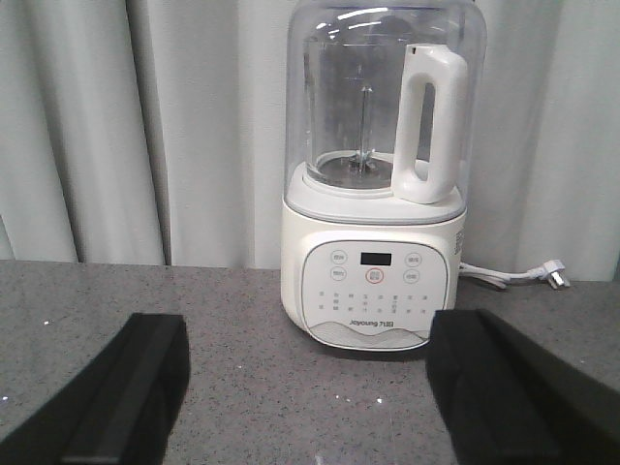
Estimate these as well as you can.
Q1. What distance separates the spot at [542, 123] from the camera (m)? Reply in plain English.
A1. From the lens, the spot at [542, 123] is about 0.613 metres away.

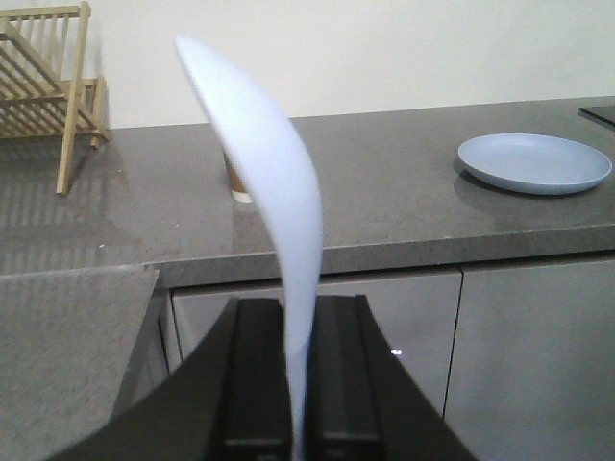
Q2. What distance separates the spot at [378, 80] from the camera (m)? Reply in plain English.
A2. From the lens, the spot at [378, 80] is about 1.120 metres away.

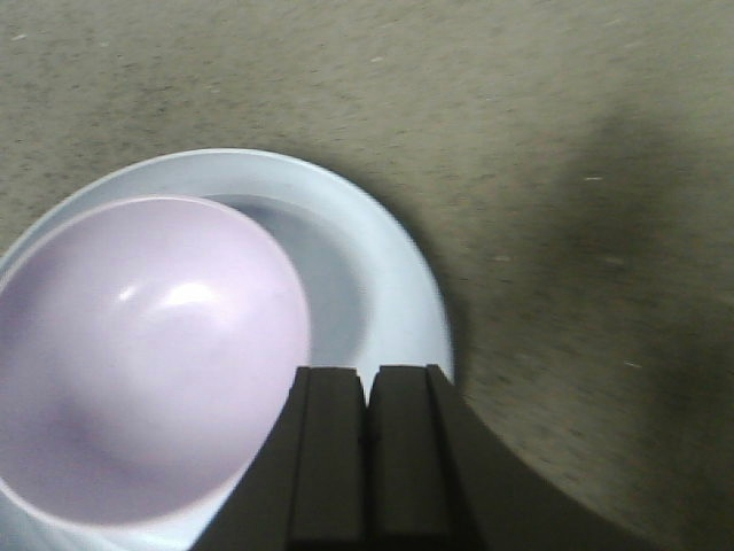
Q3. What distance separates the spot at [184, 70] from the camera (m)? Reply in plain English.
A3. From the lens, the spot at [184, 70] is about 0.347 metres away.

